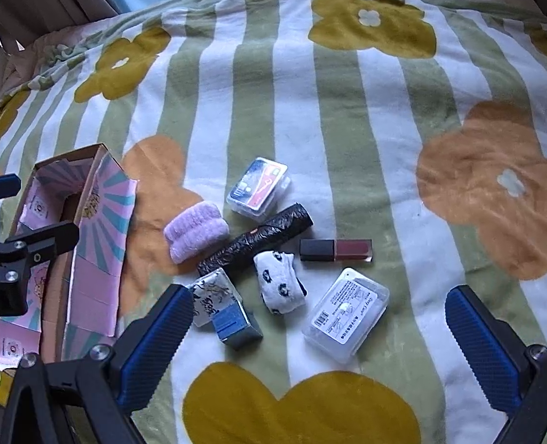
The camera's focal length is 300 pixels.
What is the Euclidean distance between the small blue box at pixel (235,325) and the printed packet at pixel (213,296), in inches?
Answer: About 1.7 in.
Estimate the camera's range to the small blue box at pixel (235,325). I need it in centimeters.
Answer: Looks like 29.5 cm.
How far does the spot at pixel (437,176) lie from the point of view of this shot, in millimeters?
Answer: Estimated at 353 mm.
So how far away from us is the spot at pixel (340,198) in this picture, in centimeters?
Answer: Somewhere near 36.6 cm.
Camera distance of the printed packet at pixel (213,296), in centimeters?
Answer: Roughly 31.7 cm from the viewpoint.
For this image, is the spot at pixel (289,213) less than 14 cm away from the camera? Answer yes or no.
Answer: No
